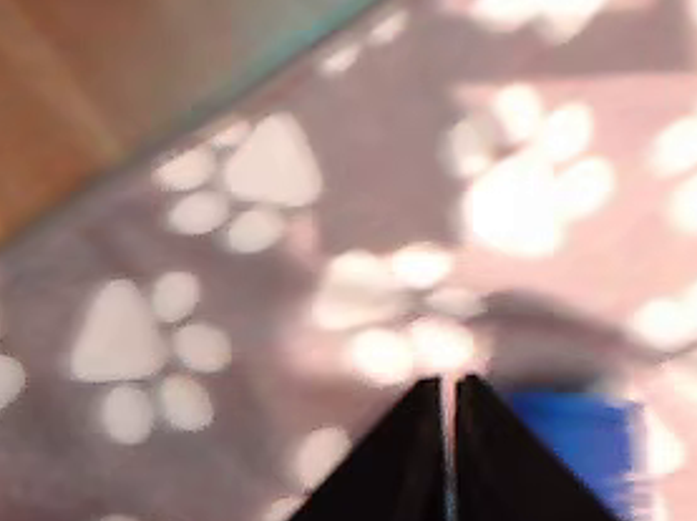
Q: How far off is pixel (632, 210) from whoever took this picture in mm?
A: About 220 millimeters
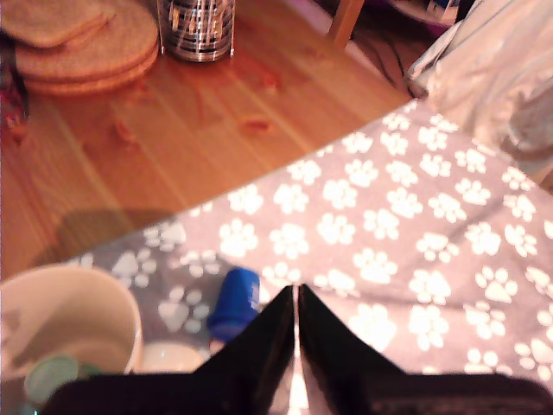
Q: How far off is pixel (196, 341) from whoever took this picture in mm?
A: About 260 millimeters
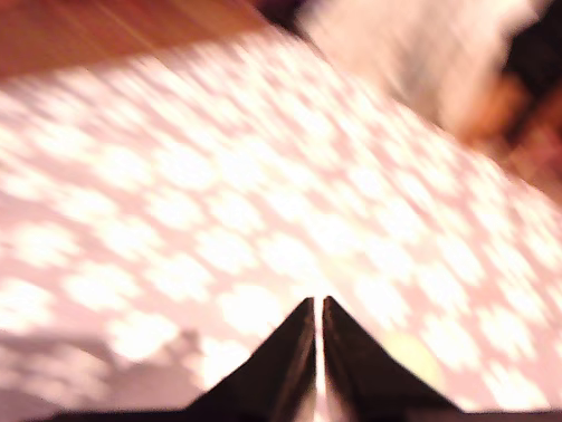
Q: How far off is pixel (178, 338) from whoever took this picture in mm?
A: About 280 millimeters
